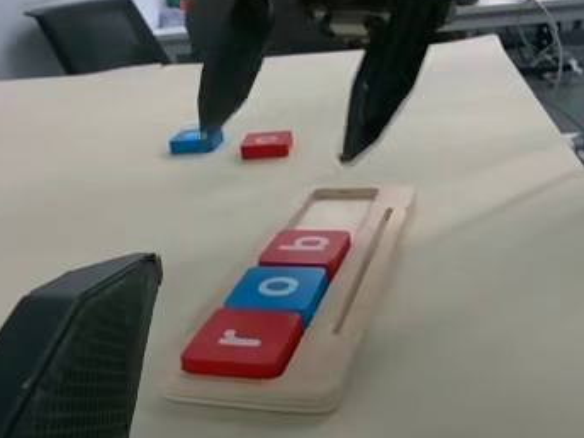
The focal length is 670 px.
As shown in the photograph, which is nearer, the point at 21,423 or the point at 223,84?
the point at 21,423

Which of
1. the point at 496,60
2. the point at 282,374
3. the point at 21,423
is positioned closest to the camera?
the point at 21,423

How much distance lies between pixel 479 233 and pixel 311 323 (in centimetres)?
10.0

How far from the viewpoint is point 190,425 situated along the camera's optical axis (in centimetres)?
18.9

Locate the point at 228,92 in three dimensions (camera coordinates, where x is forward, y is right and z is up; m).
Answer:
(0.304, -0.028, 0.057)

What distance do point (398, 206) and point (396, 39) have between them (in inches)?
2.80

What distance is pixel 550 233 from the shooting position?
0.27 metres

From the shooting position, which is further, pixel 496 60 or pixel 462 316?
pixel 496 60

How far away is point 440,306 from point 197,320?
0.09 meters

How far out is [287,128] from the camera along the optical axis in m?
0.48

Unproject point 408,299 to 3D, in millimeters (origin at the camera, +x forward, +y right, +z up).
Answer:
(237, 42, -29)

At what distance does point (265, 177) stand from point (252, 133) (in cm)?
8.8

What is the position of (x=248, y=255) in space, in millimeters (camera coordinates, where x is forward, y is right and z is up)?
(278, -18, -15)

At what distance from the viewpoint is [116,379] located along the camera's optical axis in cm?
8.3

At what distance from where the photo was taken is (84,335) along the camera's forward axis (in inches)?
2.88

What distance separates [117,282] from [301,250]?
17.8 centimetres

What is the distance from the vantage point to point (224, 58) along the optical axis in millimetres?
293

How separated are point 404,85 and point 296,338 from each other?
0.406 ft

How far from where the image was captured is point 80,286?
8.1cm

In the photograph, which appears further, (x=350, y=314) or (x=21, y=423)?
(x=350, y=314)

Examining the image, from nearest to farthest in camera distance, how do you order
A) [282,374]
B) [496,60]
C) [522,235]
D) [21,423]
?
[21,423], [282,374], [522,235], [496,60]

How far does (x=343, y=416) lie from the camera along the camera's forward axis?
0.18m

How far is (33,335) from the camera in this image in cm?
7.1
